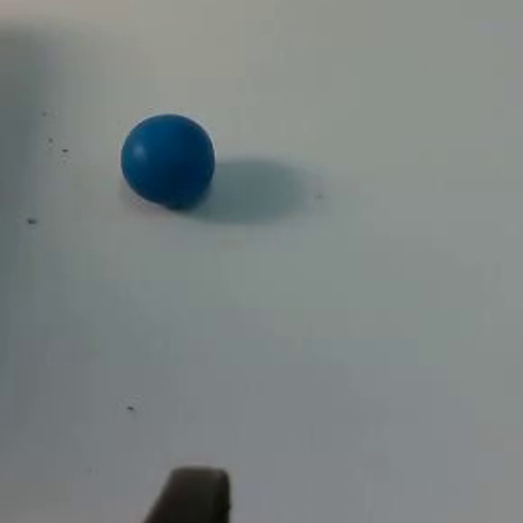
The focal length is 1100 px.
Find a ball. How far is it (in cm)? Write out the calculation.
Position in the image: (168, 159)
Opposite edges: (121, 162), (215, 162)
Size in the image = 215 - 121 = 94 px
Actual size ≈ 4.3 cm
Distance = focal length · actual size / size in the image = 1100 · 4.3 / 94 = 50.3 cm
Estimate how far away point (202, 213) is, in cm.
52.1
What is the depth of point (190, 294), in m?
0.489
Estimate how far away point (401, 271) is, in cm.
49.3
